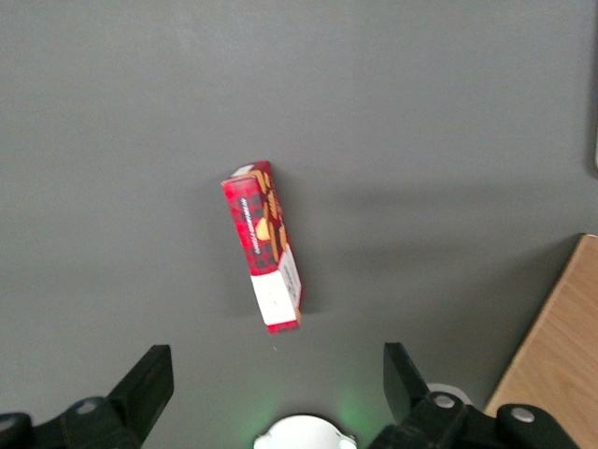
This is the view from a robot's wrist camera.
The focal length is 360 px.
Can you tell how far the spot at pixel (227, 145) is from the camera? No need to be exact. Don't use digits.
Answer:
fifty centimetres
Can you tell how far the spot at pixel (232, 26) is from the camera? No need to be exact. Don't use digits.
Answer:
forty-five centimetres
Can you tell how far the spot at pixel (24, 296) is from the camera? No need to be exact. Don't use digits.
Answer:
fifty-nine centimetres
Can you tell how far the spot at pixel (180, 253) is from the camera? No need to be exact. Don't use digits.
Answer:
fifty-six centimetres
Can you tell how far the spot at pixel (311, 61) is from the camera? No need to be exact. Don't use digits.
Answer:
forty-six centimetres
Can you tell how far the spot at pixel (97, 112) is from the camera? No need to be exact. Don't use digits.
Answer:
forty-nine centimetres
What depth would a depth sensor at the camera report for the spot at pixel (294, 353)? No need to be exact. Don't use digits.
Answer:
sixty-one centimetres
